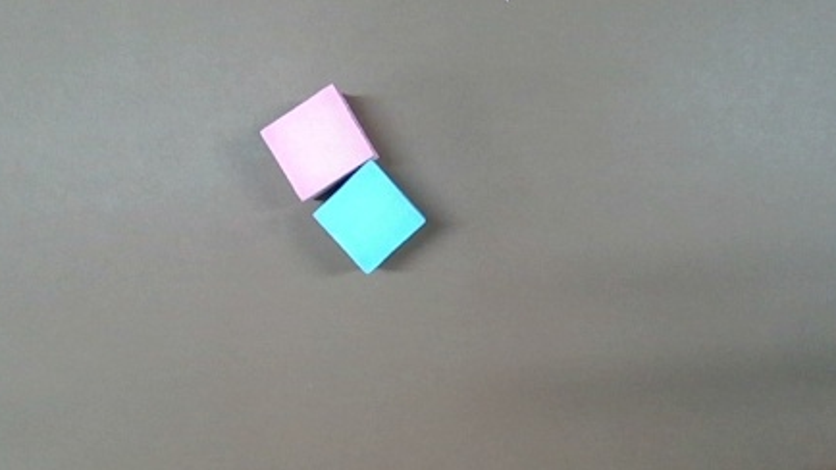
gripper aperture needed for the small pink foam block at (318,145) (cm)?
It's about 6.4 cm across.
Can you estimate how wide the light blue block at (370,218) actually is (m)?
roughly 0.061 m
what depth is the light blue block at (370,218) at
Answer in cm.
Maybe 54.9 cm.
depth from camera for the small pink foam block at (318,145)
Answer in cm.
About 54.2 cm from the camera.
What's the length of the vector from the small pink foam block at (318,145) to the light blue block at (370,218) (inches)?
~2.6 in
